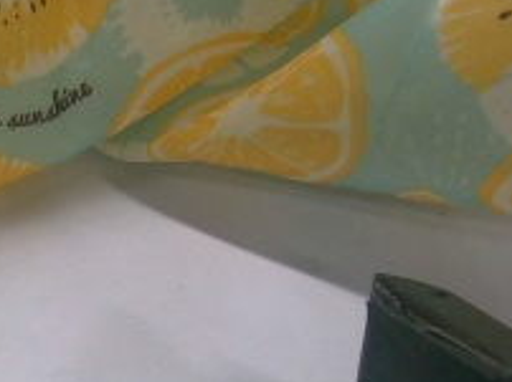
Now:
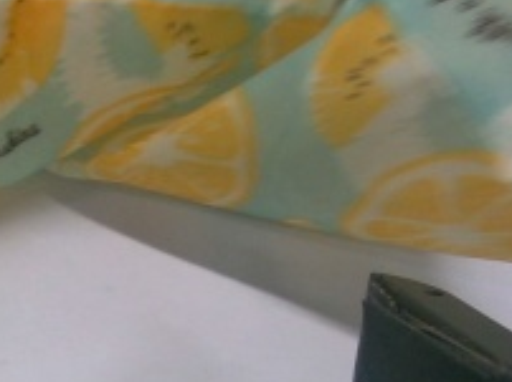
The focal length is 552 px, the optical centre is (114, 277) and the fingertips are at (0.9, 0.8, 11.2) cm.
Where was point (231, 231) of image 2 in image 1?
[320, 217]
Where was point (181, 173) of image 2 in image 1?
[268, 143]
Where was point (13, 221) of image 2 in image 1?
[60, 209]
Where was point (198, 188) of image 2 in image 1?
[291, 160]
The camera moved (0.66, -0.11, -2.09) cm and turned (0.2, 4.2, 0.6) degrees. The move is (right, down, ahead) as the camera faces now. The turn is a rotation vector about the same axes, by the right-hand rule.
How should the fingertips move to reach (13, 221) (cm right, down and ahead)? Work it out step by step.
Match in image 1: (60, 209)
Lens distortion: small, but there's too little parallax to triangulate reliably
Depth: about 19.3 cm
Right of the camera = (x - centre x) * depth / focal length = (13 - 114) * 19.3 / 552 = -3.5 cm
Down from the camera = (y - centre y) * depth / focal length = (221 - 277) * 19.3 / 552 = -2.0 cm
From the fingertips = (right, down, depth) - fingertips = (-3.5, -2.0, 19.3) - (0.9, 0.8, 11.2) = (-4.4, -2.8, 8.1) cm
Between the fingers? no
